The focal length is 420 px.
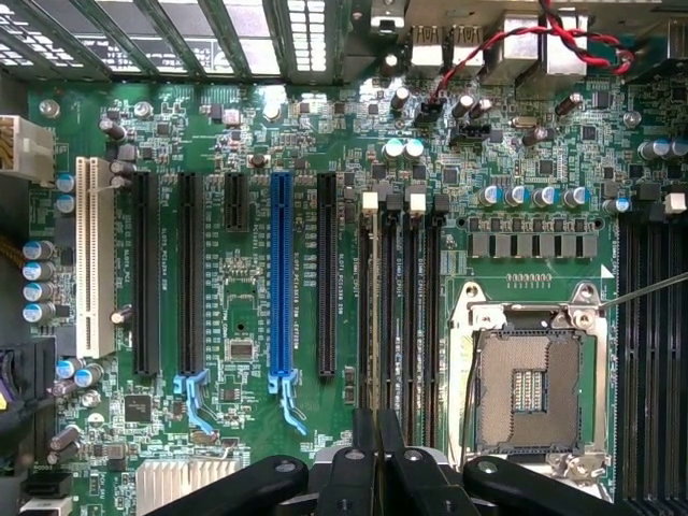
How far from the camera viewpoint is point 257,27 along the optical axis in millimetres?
158

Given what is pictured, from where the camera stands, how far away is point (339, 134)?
0.645ft

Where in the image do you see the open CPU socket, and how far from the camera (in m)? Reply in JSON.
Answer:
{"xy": [533, 391], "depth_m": 0.200}

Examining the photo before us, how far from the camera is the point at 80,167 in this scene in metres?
0.177

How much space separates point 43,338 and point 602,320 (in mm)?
260

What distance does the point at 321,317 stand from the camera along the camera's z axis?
0.195 m

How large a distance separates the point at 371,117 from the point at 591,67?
10.8 cm

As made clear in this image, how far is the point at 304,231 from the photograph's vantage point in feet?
0.644

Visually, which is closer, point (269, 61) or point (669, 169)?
point (269, 61)

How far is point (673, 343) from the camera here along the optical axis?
201mm

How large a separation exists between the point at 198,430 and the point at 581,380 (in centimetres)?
18.3

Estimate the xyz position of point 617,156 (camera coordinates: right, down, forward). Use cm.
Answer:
(13.2, -5.1, 20.1)

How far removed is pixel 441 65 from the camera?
0.596ft

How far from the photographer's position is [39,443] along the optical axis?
18.5 cm

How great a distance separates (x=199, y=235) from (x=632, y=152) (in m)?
0.209

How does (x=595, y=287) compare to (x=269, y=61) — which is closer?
(x=269, y=61)

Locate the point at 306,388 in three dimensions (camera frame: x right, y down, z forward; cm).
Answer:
(-1.7, 5.9, 19.7)
